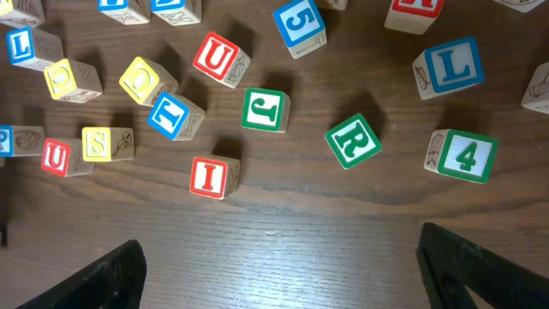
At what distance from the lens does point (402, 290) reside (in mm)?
219

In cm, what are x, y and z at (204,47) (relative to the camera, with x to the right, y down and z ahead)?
(-5.2, -8.2, 21.5)

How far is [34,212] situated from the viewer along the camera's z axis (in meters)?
0.303

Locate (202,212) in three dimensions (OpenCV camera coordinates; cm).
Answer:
(-6.3, 5.4, 25.6)

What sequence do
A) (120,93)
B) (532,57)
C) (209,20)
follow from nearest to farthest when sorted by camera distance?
(532,57) < (209,20) < (120,93)

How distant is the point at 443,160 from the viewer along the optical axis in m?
0.181

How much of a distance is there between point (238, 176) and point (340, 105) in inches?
4.13

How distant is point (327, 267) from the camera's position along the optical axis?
0.762 ft

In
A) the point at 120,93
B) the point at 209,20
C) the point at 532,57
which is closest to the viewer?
the point at 532,57

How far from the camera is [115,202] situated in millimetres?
278

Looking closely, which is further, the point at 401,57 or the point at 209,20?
the point at 209,20

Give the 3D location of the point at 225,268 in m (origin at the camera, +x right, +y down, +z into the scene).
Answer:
(-0.043, 0.105, 0.254)

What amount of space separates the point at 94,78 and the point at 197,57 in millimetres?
125

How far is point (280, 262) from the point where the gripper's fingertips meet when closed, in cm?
15.8

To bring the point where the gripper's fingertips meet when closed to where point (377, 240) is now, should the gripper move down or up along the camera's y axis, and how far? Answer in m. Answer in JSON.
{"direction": "down", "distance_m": 0.035}

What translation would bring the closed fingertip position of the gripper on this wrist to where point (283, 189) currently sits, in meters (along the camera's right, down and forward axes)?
(0.010, -0.004, 0.143)

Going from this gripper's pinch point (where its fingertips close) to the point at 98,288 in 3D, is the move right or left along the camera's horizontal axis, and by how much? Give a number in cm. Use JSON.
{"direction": "left", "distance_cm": 4.5}

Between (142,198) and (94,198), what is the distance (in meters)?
0.058

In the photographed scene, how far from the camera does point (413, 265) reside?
21.7 centimetres

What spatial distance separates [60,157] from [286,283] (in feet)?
0.769

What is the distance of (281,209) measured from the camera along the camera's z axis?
23.9 cm

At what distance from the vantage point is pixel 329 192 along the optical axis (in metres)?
0.229

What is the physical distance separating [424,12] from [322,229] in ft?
0.568

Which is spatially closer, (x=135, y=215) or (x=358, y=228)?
(x=358, y=228)

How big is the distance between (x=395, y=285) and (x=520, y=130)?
5.77 inches

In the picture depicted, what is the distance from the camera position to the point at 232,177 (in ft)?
0.751

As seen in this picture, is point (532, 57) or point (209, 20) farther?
point (209, 20)
